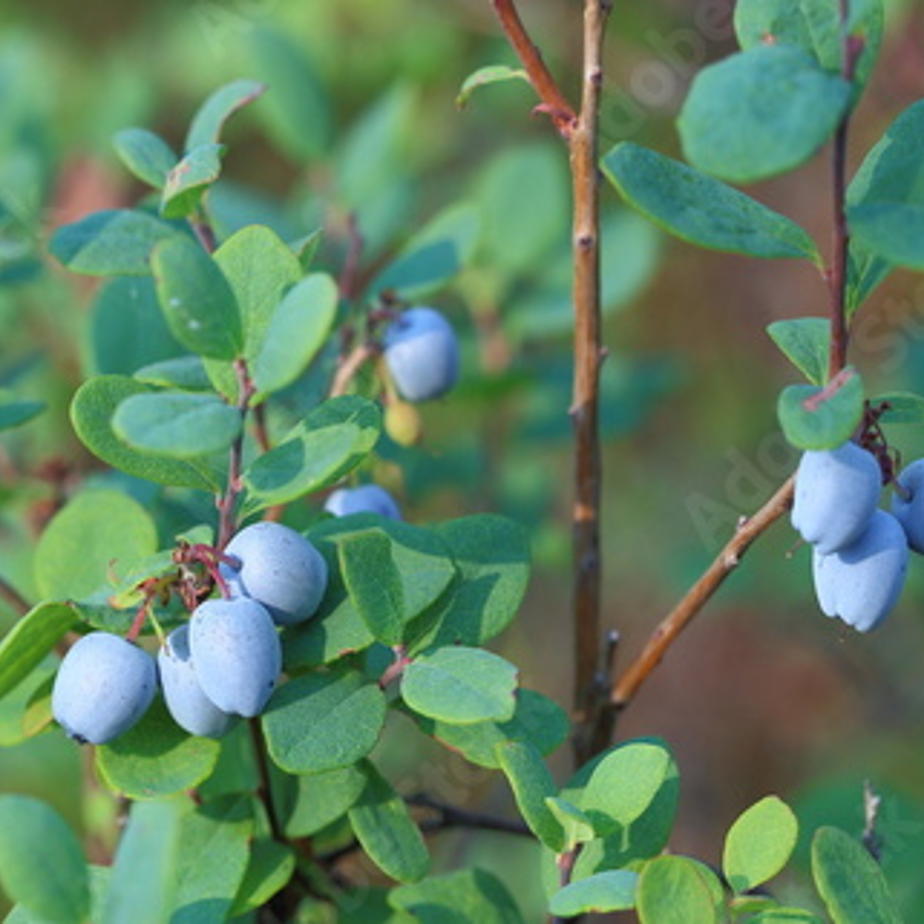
real distance the surface at <171, 424> to the thin stem at <700, 594> (cm)	6.0
depth at the green leaf at <703, 208> (cm)	19.5
Euclidean the green leaf at <703, 208>–the blueberry cluster at <200, 649> (cm)	5.6
camera range to the blueberry cluster at <200, 649> (cm)	19.7
lens-to-thin stem at <700, 594> distance (cm)	22.1
lens-to-surface at <171, 424> distance (cm)	18.9
